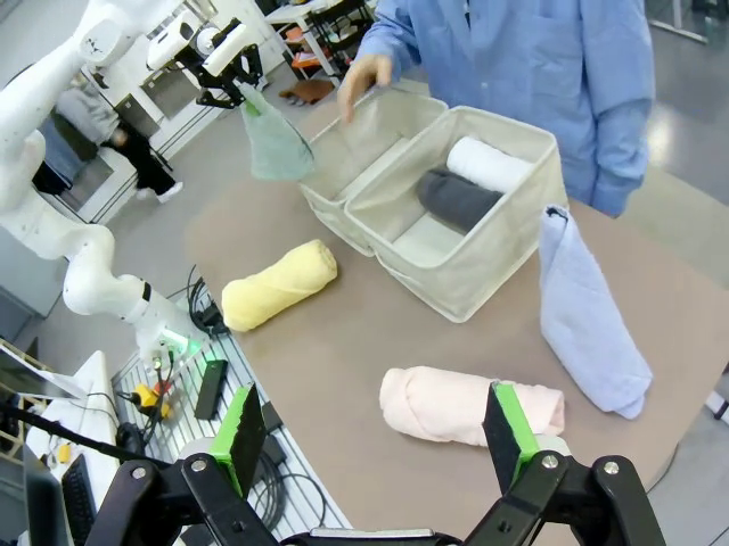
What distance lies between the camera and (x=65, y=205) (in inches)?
135.88

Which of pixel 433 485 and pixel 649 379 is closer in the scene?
pixel 649 379

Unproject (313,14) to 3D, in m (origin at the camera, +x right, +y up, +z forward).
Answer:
(-0.383, 1.967, 2.583)

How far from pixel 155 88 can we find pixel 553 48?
4163 millimetres

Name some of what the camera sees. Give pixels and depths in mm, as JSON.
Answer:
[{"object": "pink roll", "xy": [467, 403], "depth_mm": 451}, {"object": "pale grey-green cone towel", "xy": [275, 141], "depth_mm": 654}, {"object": "yellow roll", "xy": [276, 286], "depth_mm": 711}, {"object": "white roll", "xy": [489, 163], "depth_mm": 610}, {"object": "blue cone towel", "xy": [587, 313], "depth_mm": 413}, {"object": "dark grey roll", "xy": [455, 197], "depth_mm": 634}]

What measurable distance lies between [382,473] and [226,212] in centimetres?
80.4

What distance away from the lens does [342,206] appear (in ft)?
2.112

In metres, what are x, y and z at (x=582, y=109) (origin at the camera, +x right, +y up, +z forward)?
(0.354, 0.282, 0.573)

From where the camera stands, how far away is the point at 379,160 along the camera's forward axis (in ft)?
2.897

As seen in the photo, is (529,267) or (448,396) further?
(529,267)

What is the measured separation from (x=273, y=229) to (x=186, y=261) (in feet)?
6.734

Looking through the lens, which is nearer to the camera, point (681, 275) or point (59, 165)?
point (681, 275)

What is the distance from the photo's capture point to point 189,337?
1037 mm

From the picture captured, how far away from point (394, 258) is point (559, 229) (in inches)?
9.39

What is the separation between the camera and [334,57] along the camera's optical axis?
304.3 cm

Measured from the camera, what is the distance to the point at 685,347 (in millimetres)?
426

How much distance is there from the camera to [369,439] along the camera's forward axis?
21.96 inches

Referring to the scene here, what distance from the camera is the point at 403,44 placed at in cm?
74.2
